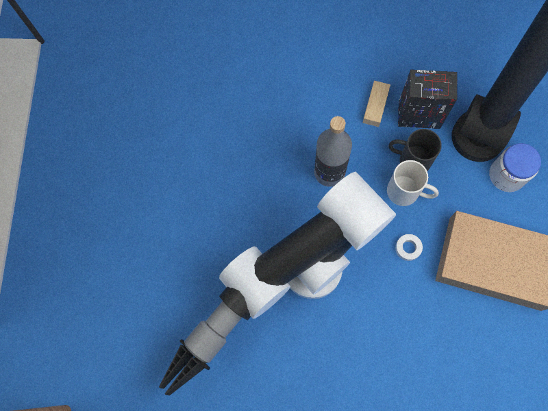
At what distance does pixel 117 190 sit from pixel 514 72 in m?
0.937

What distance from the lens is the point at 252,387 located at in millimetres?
1397

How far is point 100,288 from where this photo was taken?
1.469 metres

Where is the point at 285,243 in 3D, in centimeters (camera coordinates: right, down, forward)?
(2.4, 7.6, 125.3)

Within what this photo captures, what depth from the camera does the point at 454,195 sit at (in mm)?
1501

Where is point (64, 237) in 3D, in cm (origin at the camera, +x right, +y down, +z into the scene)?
(-50.6, 7.7, 150.5)

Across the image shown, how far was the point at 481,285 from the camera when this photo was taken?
137.4cm

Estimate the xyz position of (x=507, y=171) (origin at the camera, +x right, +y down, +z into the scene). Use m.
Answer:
(0.527, -0.077, 1.411)

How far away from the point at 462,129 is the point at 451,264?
1.016 ft

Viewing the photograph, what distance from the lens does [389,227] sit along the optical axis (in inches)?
58.48

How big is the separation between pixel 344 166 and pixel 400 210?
198 millimetres

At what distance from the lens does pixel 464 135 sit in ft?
4.934

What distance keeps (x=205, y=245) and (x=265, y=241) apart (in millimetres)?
144

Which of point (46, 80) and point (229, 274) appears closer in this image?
point (229, 274)

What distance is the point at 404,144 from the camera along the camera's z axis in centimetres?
144.3

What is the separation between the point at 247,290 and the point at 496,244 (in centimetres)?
57.2

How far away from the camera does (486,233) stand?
1.405 metres

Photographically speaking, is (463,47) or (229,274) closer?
(229,274)

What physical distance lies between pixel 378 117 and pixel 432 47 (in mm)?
257

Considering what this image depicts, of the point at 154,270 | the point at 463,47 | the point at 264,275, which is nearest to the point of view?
the point at 264,275

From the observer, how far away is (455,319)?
56.00 inches

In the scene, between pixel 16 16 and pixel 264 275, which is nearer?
pixel 264 275

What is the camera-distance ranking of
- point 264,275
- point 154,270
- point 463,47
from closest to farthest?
point 264,275 → point 154,270 → point 463,47
